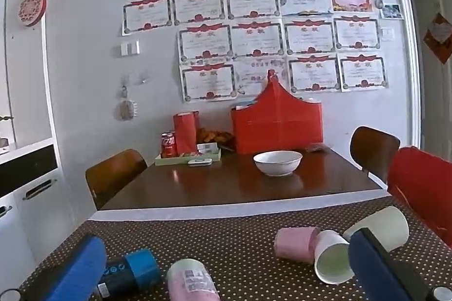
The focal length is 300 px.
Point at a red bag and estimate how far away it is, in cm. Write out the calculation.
Location: (277, 123)
Endpoints: (231, 115), (321, 106)
Span in the image = √((321 - 231)² + (115 - 106)²) = 90 px
Actual span ≈ 42.1 cm
Distance = focal length · actual span / span in the image = 300 · 42.1 / 90 = 140.3 cm
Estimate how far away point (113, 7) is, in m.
1.49
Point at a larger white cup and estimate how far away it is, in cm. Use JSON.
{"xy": [385, 226], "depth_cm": 46.2}
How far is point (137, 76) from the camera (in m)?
1.56
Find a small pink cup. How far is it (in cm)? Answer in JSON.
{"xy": [295, 243], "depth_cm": 49.4}
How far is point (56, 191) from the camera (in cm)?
161.7
